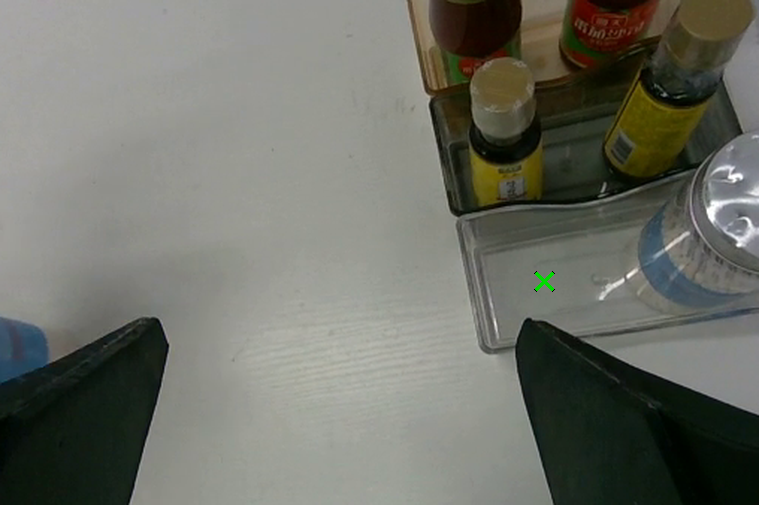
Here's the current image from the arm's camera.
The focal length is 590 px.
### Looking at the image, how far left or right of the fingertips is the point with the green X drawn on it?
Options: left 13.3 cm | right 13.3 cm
right 13.3 cm

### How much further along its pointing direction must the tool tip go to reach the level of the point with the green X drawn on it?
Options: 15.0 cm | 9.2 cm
15.0 cm

